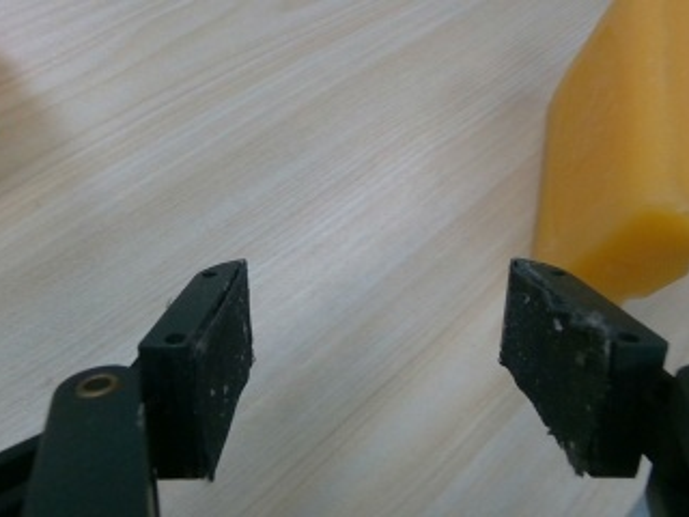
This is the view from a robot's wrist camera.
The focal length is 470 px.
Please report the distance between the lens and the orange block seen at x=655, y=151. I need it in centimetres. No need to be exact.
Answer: It's about 13 cm away.
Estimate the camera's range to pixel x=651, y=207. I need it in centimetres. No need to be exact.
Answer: I'd estimate 12 cm.
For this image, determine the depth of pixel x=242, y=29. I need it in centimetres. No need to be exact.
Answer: 21 cm or so.
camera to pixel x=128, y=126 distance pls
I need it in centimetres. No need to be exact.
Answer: 18 cm or so.
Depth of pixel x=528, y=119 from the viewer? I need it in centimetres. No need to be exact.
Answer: Its depth is about 21 cm.
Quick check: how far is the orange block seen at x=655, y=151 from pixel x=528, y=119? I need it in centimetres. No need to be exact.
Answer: They're about 8 cm apart.
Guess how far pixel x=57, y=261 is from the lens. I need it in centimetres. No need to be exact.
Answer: That's 16 cm.
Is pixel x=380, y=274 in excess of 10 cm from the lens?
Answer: Yes
